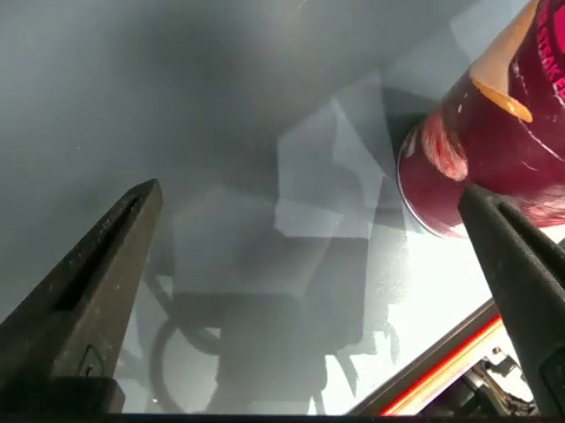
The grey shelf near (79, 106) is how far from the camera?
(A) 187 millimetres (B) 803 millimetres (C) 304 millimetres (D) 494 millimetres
A
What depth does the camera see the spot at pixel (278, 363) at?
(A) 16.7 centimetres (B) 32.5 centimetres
A
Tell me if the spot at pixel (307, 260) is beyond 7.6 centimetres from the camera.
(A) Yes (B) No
A
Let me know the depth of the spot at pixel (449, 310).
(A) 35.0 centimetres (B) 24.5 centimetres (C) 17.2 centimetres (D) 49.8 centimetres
C
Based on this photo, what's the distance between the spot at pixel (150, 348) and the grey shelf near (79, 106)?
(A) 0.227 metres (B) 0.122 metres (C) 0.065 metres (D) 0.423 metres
B
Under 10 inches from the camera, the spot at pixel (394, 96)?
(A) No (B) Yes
B
